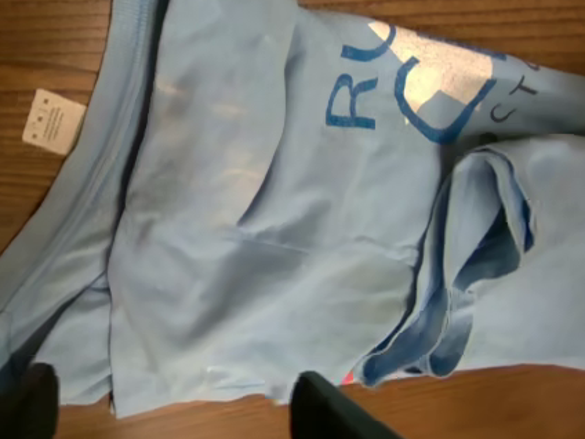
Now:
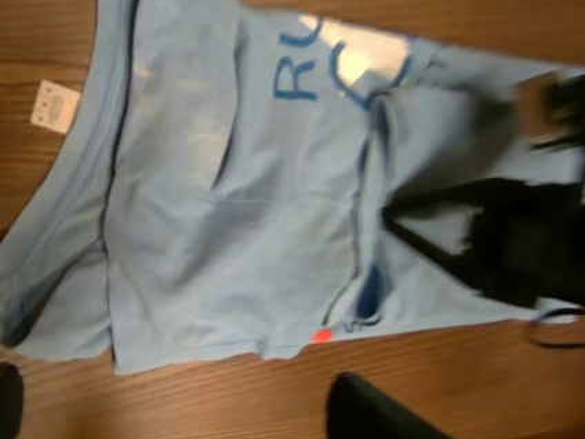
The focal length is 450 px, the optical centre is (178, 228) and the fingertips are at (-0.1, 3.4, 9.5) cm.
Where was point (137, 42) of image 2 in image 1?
[163, 49]
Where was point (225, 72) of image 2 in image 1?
[271, 95]
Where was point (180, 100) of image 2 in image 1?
[212, 128]
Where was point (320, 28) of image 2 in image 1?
[391, 39]
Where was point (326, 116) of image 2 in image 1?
[384, 148]
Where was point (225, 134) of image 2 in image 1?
[263, 168]
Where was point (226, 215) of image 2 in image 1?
[254, 258]
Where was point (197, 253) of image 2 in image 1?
[216, 300]
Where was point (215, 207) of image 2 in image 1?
[241, 246]
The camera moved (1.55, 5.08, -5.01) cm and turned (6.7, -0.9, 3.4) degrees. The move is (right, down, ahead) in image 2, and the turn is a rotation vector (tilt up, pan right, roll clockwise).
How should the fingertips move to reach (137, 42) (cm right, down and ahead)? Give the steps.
Same point in image 1: (163, 49)
Lens distortion: small
Corrected for the turn = (163, 49) rotated by (-6.7, 0.9, -3.4) degrees = (162, 108)
Disparity in y = 108 - 42 = 66 px
Pixels from centre = 108 - 228 = -120 px
Depth = (focal length * move down - pixels from centre * move ahead) / disparity = (450 * 5.08 - (-120) * (-5.01)) / 66 = (2286 - 601.2) / 66 = 1684.8 / 66 = 25.5 cm
Right of the camera = (x - centre x) * depth / focal length = (137 - 178) * 25.5 / 450 = -2.3 cm
Down from the camera = (y - centre y) * depth / focal length = (42 - 228) * 25.5 / 450 = -10.5 cm
From the fingertips = (right, down, depth) - fingertips = (-2.3, -10.5, 25.5) - (-0.1, 3.4, 9.5) = (-2.2, -13.9, 16.0) cm
Between the fingers? no
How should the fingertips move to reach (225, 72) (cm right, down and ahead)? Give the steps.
Same point in image 1: (271, 95)
Lens distortion: small
Corrected for the turn = (271, 95) rotated by (-6.7, 0.9, -3.4) degrees = (269, 145)
Disparity in y = 145 - 72 = 73 px
Pixels from centre = 145 - 228 = -83 px
Depth = (focal length * move down - pixels from centre * move ahead) / disparity = (450 * 5.08 - (-83) * (-5.01)) / 73 = (2286 - 415.83) / 73 = 1870.17 / 73 = 25.6 cm
Right of the camera = (x - centre x) * depth / focal length = (225 - 178) * 25.6 / 450 = 2.7 cm
Down from the camera = (y - centre y) * depth / focal length = (72 - 228) * 25.6 / 450 = -8.9 cm
From the fingertips = (right, down, depth) - fingertips = (2.7, -8.9, 25.6) - (-0.1, 3.4, 9.5) = (2.8, -12.3, 16.1) cm
Between the fingers? no
